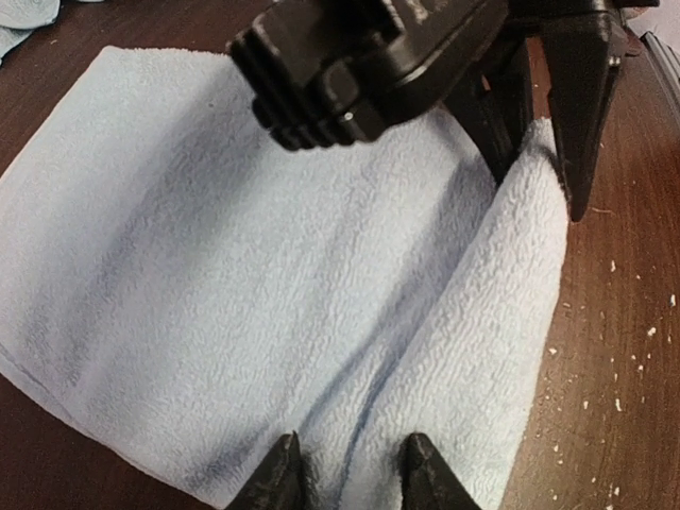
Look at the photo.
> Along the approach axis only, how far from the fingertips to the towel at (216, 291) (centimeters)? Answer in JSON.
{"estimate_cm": 4}
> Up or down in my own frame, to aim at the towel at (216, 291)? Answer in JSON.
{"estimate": "up"}
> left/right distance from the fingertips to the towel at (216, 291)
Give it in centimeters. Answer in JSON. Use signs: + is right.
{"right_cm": -5}
